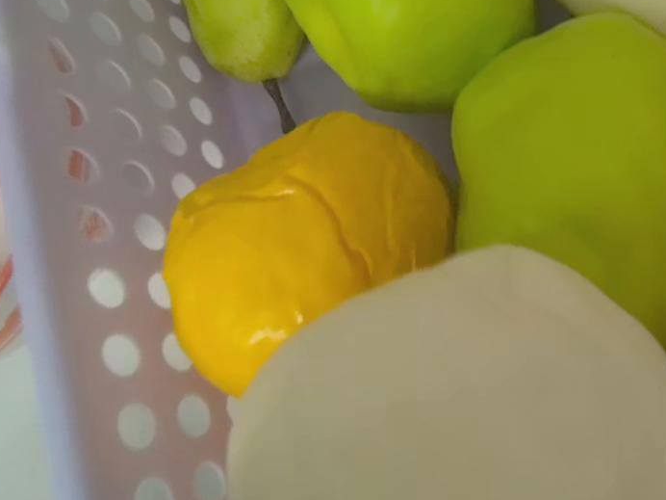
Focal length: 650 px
Between the lilac perforated plastic basket located at (92,147) and pixel (27,196), how far is it? Use mm.
22 millimeters
which is nearer, the lilac perforated plastic basket located at (92,147) or pixel (161,34)
the lilac perforated plastic basket located at (92,147)
If I drew a straight line from pixel (18,277) to pixel (318,18), how long would it be? Use mm.
79 millimeters
